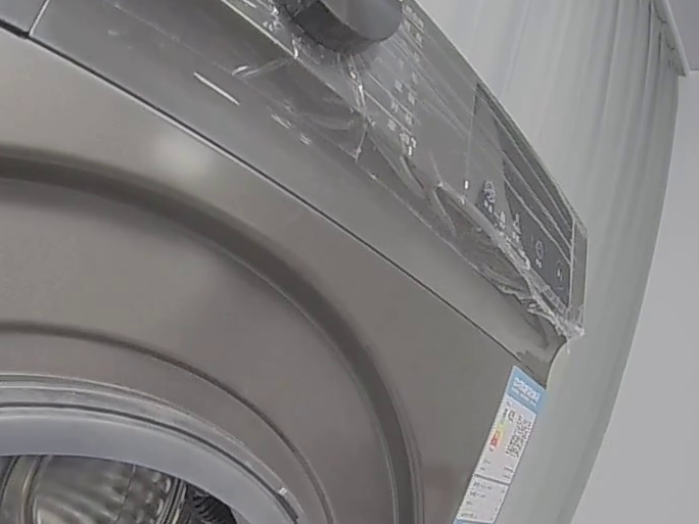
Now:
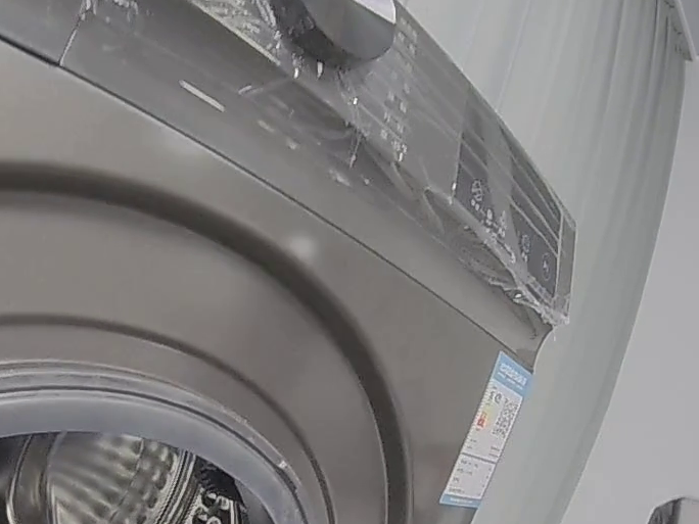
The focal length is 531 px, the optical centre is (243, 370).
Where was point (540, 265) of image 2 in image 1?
[553, 273]
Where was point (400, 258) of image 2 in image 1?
[409, 262]
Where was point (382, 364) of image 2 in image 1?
[391, 378]
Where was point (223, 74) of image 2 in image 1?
[215, 53]
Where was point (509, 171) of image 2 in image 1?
[520, 171]
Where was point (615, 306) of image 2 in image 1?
[614, 324]
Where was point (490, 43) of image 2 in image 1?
[485, 59]
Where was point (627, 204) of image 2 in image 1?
[624, 221]
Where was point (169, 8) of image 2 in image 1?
out of view
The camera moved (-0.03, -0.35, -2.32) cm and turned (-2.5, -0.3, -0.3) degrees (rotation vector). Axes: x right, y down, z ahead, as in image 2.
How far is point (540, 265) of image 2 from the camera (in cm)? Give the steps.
In image 1: (553, 273)
Lens distortion: too large to triangulate
Estimated depth ≈ 32.4 cm
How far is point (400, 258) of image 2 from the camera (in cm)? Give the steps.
In image 1: (409, 262)
Lens distortion: small
Corrected for the turn = (409, 262) rotated by (2.5, 0.3, 0.3) degrees = (414, 238)
Disparity in y = 238 - 258 = -20 px
Pixels from centre = 238 - 370 = -132 px
Depth = (focal length * move down - pixels from centre * move ahead) / disparity = (531 * (-0.35) - (-132) * (-2.32)) / (-20) = (-185.85 - 306.24) / (-20) = -492.09 / (-20) = 24.6 cm
